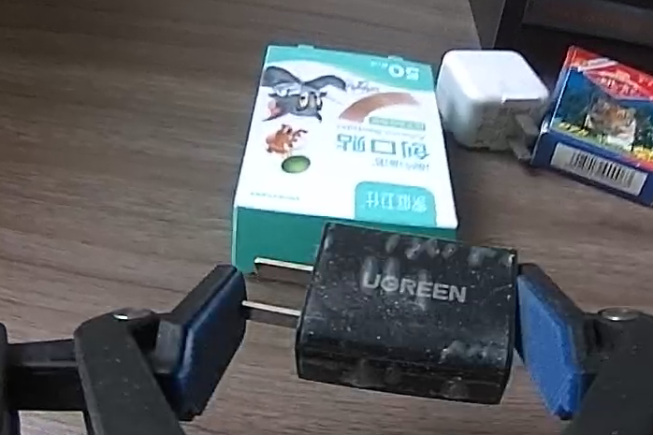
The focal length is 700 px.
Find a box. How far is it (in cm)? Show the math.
Location: (346, 130)
Edge pixels: (242, 161), (443, 138)
Apparent size = sqrt((443 - 242)**2 + (161 - 138)**2) = 202 px
Real size ~ 7.3 cm
Distance = focal length * real size / apparent size = 700 * 7.3 / 202 = 25.3 cm
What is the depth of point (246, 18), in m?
0.368
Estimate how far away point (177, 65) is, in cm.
32.0
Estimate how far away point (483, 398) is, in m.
0.133
